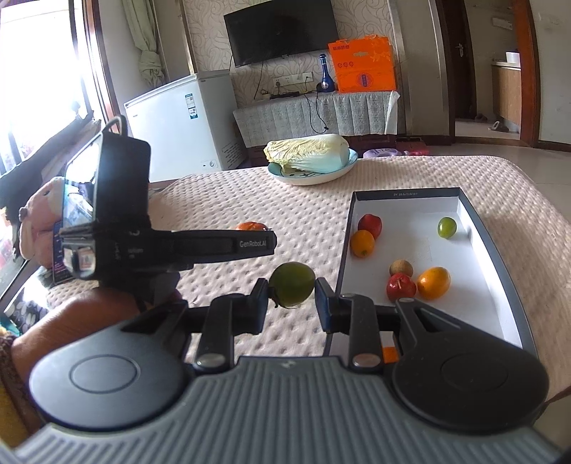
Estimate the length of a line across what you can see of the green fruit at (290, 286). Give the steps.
True span ≈ 2.5 cm
Edge pixels: (281, 306), (301, 263)
Apparent span = √((301 − 281)² + (306 − 263)²) = 47 px
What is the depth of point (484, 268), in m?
0.24
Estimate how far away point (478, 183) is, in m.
0.42
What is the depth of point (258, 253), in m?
0.18
